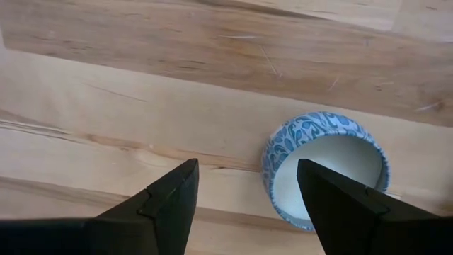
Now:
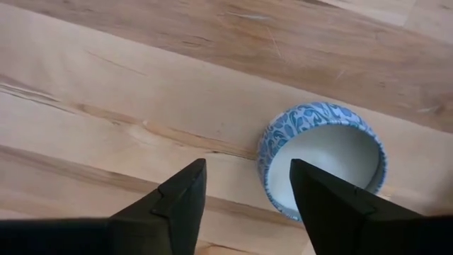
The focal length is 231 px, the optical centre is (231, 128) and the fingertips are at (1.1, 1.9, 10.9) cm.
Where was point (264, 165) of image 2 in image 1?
[268, 179]
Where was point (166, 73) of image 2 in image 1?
[166, 97]
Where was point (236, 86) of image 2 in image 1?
[234, 104]
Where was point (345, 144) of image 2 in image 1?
[345, 152]
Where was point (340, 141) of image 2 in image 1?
[340, 150]
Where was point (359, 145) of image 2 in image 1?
[359, 152]
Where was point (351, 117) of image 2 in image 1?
[348, 125]
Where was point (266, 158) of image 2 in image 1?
[269, 172]
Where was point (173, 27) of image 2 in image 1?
[168, 54]
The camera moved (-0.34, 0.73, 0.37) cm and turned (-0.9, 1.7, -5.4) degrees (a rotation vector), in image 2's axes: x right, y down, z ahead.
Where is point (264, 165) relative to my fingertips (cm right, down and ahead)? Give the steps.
Same point in image 1: (268, 179)
Lens distortion: small
Corrected for the turn = (268, 179) rotated by (0.9, -1.7, 5.4) degrees = (256, 178)
Shift in y = 178 - 165 = 13 px
Pixels from centre = 178 - 128 = 50 px
Depth = (focal length * move down - pixels from centre * move ahead) / shift = (231 * 0.73 - 50 * 0.37) / 13 = (168.63 - 18.5) / 13 = 150.13 / 13 = 11.5 cm
Right of the camera = (x - centre x) * depth / focal length = (264 - 231) * 11.5 / 231 = 1.6 cm
Down from the camera = (y - centre y) * depth / focal length = (165 - 128) * 11.5 / 231 = 1.8 cm
From the fingertips = (right, down, depth) - fingertips = (1.6, 1.8, 11.5) - (1.1, 1.9, 10.9) = (0.5, -0.1, 0.6) cm
Would closing now pinch that exact spot? maybe
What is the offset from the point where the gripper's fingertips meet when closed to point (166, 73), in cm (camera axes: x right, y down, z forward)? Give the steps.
Same point in image 1: (166, 97)
Lens distortion: small
Corrected for the turn = (166, 97) rotated by (0.9, -1.7, 5.4) degrees = (162, 87)
Shift in y = 87 - 73 = 14 px
Pixels from centre = 87 - 128 = -41 px
Depth = (focal length * move down - pixels from centre * move ahead) / shift = (231 * 0.73 - (-41) * 0.37) / 14 = (168.63 - (-15.17)) / 14 = 183.8 / 14 = 13.1 cm
Right of the camera = (x - centre x) * depth / focal length = (166 - 231) * 13.1 / 231 = -3.7 cm
Down from the camera = (y - centre y) * depth / focal length = (73 - 128) * 13.1 / 231 = -3.1 cm
From the fingertips = (right, down, depth) - fingertips = (-3.7, -3.1, 13.1) - (1.1, 1.9, 10.9) = (-4.8, -5.0, 2.2) cm
Would closing now pinch that exact spot? no
